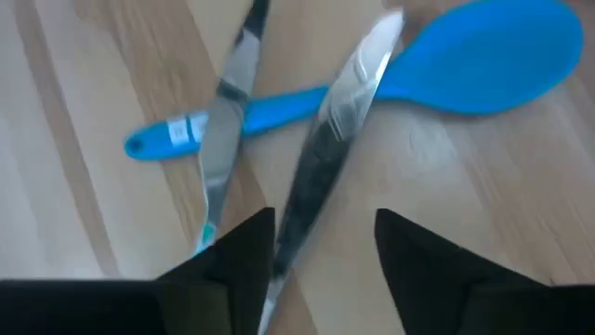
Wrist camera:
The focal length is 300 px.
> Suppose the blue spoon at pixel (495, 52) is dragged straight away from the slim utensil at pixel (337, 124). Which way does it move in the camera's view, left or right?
right
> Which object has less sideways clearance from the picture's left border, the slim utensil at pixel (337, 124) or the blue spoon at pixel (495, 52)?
the slim utensil
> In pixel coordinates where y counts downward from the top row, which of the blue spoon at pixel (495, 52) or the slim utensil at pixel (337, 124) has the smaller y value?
the blue spoon
